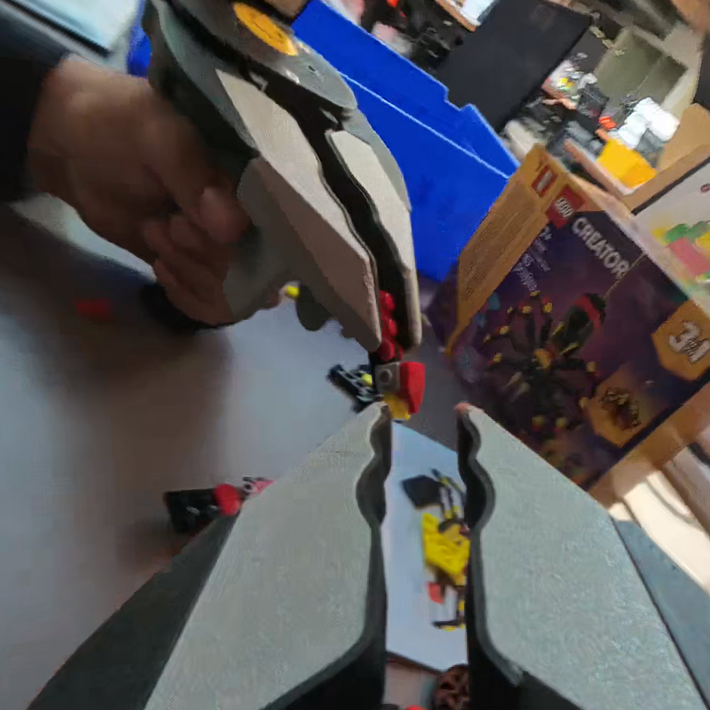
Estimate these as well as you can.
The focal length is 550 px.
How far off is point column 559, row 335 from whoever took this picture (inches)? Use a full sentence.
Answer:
The camera sees point column 559, row 335 at a depth of 12.4 in.
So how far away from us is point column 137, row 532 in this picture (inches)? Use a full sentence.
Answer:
From the viewpoint of this photo, point column 137, row 532 is 7.6 in away.
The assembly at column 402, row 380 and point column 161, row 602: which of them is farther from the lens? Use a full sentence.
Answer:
Of the pair the assembly at column 402, row 380 and point column 161, row 602, the one farther out is the assembly at column 402, row 380.
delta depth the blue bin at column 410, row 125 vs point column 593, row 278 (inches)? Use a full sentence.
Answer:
Behind point column 593, row 278, at a greater camera distance, sits the blue bin at column 410, row 125, by 3.9 in.
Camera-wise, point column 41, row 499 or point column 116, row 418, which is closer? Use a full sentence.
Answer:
Between point column 116, row 418 and point column 41, row 499, the nearer to the camera turns out to be point column 41, row 499.
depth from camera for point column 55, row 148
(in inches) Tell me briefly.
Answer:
The depth of point column 55, row 148 is 11.0 in.
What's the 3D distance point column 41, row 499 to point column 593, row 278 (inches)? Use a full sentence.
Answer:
A straight line from point column 41, row 499 to point column 593, row 278 would be 10.9 in long.
